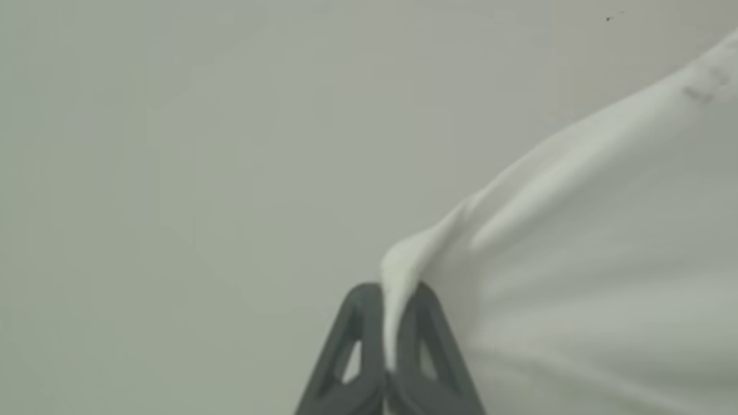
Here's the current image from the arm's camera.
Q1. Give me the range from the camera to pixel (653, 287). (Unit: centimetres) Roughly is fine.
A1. 13 cm

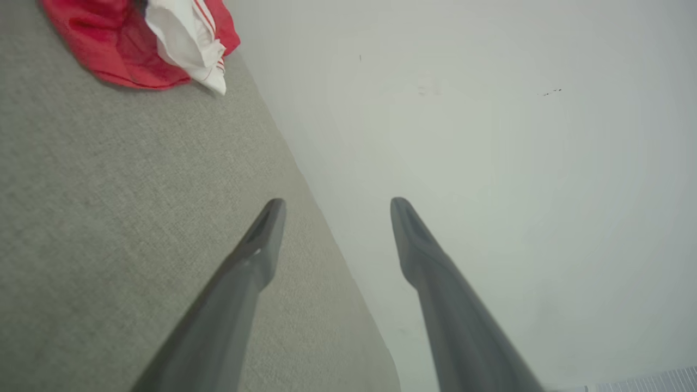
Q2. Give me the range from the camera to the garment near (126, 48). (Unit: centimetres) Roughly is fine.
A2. 18 cm

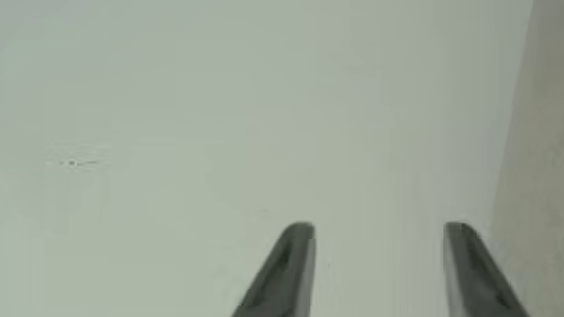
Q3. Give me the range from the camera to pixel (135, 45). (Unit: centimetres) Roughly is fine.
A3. 63 cm

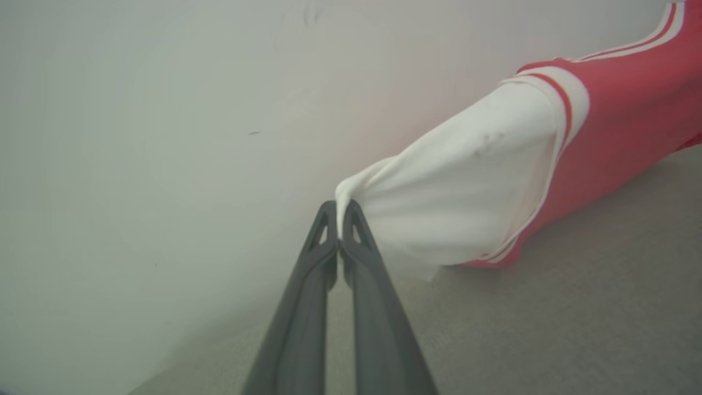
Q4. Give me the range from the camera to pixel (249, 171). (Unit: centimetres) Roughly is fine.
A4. 35 cm

